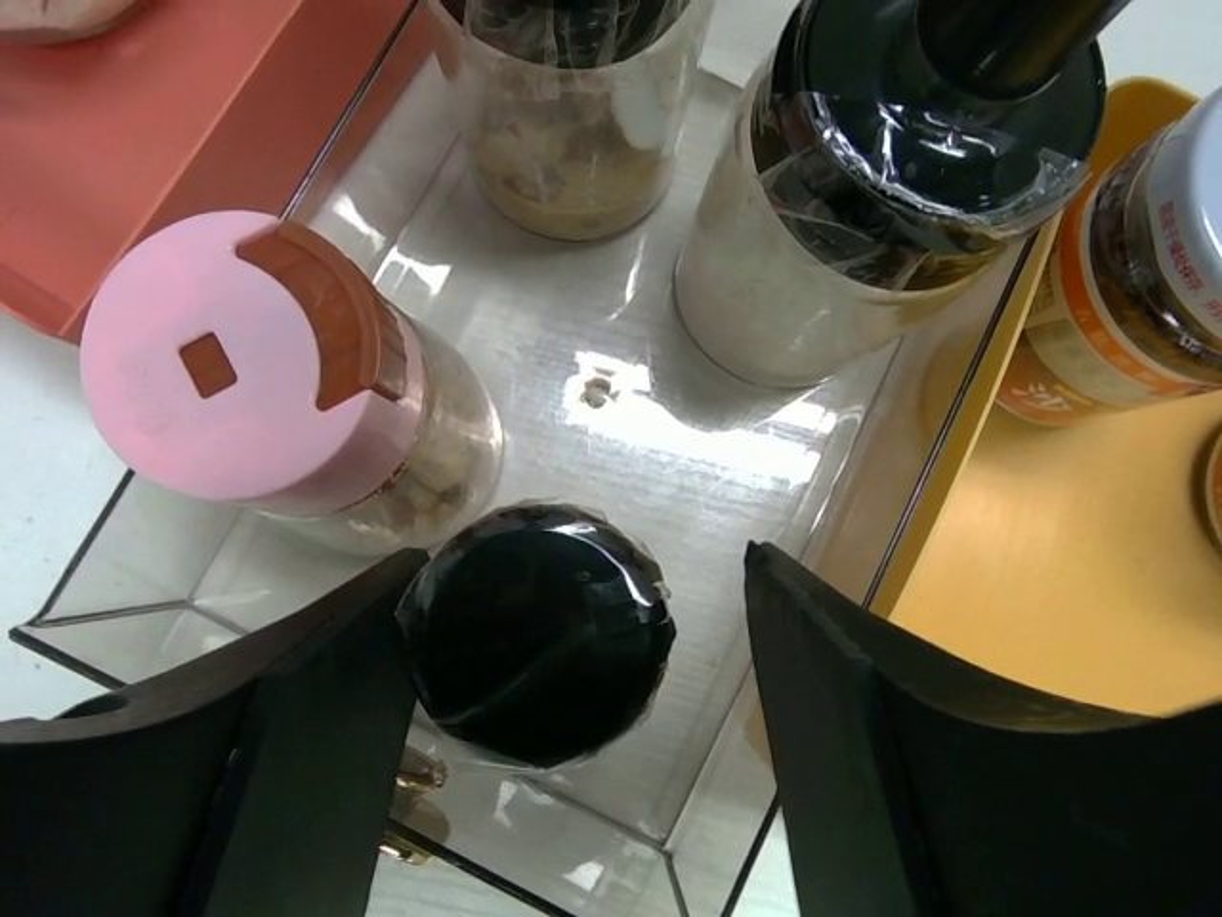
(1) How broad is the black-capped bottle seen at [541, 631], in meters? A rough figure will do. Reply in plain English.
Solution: The span of the black-capped bottle seen at [541, 631] from edge to edge is 0.04 m.
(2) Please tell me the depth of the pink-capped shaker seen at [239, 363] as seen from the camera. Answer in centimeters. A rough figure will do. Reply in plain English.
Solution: The pink-capped shaker seen at [239, 363] is at a depth of 11 cm.
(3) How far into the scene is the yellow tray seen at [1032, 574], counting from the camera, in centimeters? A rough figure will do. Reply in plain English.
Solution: The yellow tray seen at [1032, 574] lies at roughly 23 cm from the camera.
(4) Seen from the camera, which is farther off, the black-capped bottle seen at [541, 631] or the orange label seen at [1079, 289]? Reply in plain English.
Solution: Out of the black-capped bottle seen at [541, 631] and the orange label seen at [1079, 289], the one further from the camera is the orange label.
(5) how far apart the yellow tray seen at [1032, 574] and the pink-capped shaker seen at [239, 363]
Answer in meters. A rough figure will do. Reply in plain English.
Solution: The pink-capped shaker seen at [239, 363] lies at a distance from the yellow tray seen at [1032, 574] of about 0.22 m.
